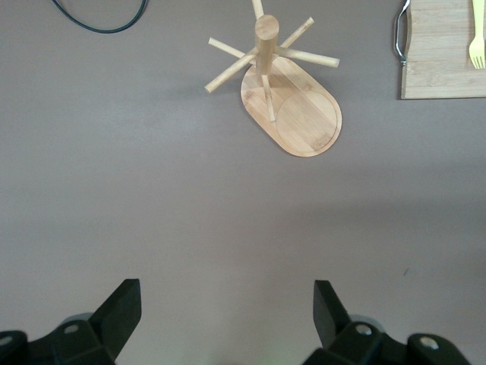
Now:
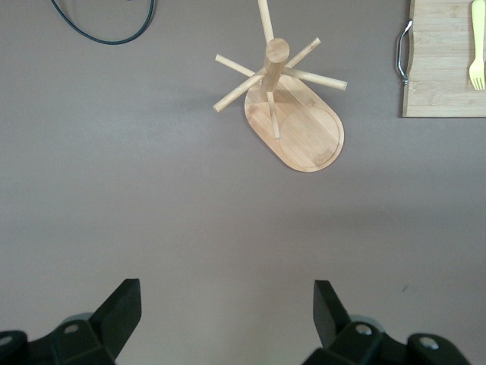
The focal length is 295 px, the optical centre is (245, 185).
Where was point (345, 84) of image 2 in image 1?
[337, 61]
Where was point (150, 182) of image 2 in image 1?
[149, 170]
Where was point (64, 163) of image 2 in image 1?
[64, 153]
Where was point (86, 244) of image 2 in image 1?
[88, 233]
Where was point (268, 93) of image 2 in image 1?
[263, 76]
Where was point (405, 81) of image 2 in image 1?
[404, 62]
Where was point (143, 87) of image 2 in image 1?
[139, 76]
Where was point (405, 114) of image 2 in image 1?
[404, 96]
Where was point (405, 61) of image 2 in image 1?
[403, 42]
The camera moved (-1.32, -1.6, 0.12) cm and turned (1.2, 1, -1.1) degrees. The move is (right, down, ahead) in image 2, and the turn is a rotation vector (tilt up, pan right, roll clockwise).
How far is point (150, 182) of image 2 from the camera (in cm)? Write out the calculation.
In image 1: (149, 170)
Lens distortion: small
With the camera's turn undone = (149, 170) rotated by (-1.2, -1, 1.1) degrees = (144, 174)
Disparity in y = 174 - 182 = -8 px, too small to triangulate
Estimated depth ≈ 61.2 cm
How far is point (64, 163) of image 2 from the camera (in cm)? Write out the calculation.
In image 1: (64, 153)
Lens distortion: small
With the camera's turn undone = (64, 153) rotated by (-1.2, -1, 1.1) degrees = (58, 155)
Disparity in y = 155 - 163 = -8 px, too small to triangulate
Estimated depth ≈ 61.0 cm
